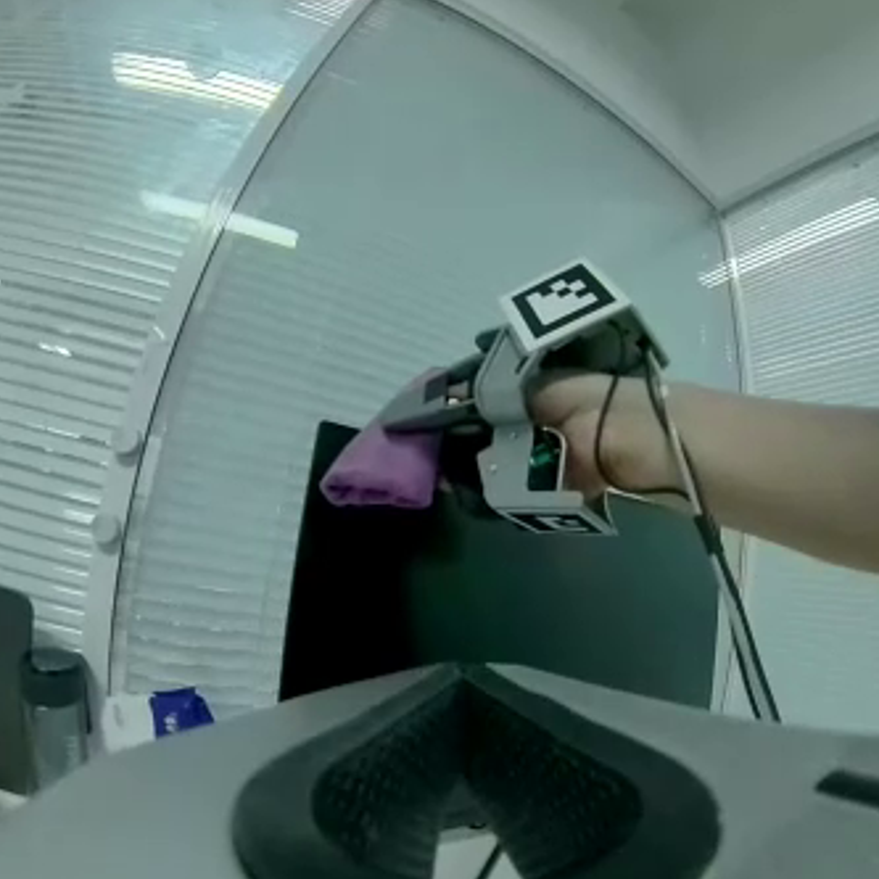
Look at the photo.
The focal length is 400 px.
Tell me the width of the cloth located at (381, 468) in the real world. [cm] Tell me briefly.
=> 8.0 cm
Estimate the real-world distance between the monitor located at (413, 597) and the cloth located at (381, 468). [cm] Tell me briefly.
=> Somewhere around 11.6 cm.
